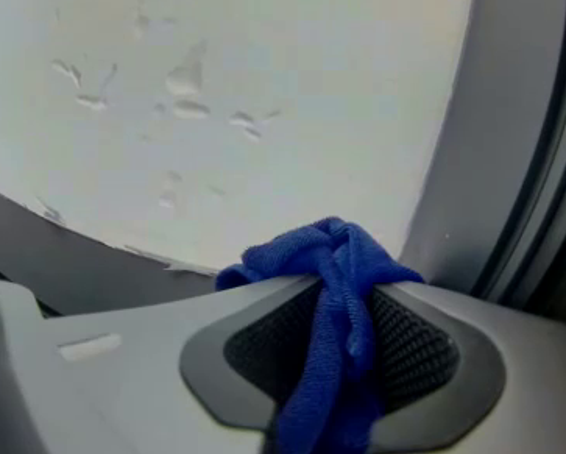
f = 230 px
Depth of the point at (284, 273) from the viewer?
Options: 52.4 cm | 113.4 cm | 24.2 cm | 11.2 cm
11.2 cm

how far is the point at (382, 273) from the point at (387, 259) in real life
0.7 cm

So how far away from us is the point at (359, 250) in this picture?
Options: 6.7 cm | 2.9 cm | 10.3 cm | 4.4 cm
10.3 cm

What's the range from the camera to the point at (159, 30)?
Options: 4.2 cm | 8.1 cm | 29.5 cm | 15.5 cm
8.1 cm

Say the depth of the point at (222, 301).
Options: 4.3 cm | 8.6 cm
8.6 cm

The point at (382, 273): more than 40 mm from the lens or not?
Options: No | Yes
Yes

